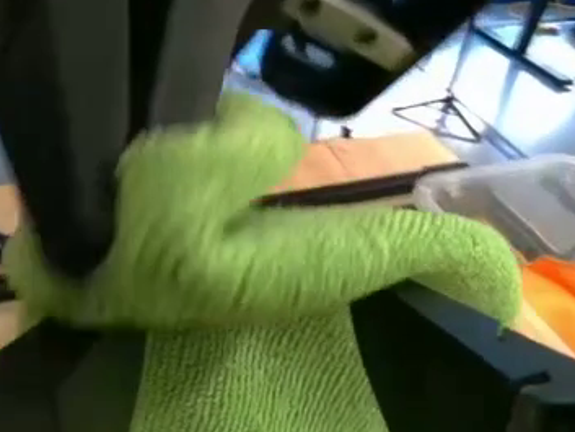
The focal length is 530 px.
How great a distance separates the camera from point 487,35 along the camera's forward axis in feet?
11.41

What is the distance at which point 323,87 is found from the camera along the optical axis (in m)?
0.16

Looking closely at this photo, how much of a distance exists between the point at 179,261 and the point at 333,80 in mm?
109

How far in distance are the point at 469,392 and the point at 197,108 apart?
0.05 m

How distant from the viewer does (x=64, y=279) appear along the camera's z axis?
66 millimetres

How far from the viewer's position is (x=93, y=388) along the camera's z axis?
6.8cm

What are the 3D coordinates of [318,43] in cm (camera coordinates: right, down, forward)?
(0.8, -5.0, 15.4)

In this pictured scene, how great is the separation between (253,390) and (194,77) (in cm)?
6.2

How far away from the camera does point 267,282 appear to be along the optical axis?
0.252 ft

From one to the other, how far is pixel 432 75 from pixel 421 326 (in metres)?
3.14

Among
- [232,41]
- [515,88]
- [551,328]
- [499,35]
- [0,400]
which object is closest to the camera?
[0,400]

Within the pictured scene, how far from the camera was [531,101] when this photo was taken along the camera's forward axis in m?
2.90

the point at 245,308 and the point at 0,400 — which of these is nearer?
the point at 0,400

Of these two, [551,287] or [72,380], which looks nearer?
[72,380]

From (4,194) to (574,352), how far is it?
583 millimetres

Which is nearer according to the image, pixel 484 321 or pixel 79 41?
pixel 79 41

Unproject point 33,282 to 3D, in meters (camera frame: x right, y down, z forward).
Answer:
(-0.035, 0.009, 0.069)

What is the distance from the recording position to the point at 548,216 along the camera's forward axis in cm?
55.7

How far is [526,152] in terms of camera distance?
8.299 feet

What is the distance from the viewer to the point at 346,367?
0.356 feet

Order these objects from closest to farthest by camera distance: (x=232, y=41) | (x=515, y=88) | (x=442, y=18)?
(x=232, y=41)
(x=442, y=18)
(x=515, y=88)

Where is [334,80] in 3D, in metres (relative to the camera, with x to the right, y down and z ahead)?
(0.014, -0.041, 0.163)

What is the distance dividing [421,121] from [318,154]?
6.732 ft
